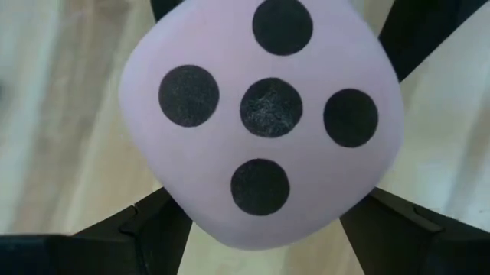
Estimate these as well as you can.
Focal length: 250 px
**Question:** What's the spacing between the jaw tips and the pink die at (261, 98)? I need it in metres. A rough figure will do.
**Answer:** Roughly 0.05 metres.

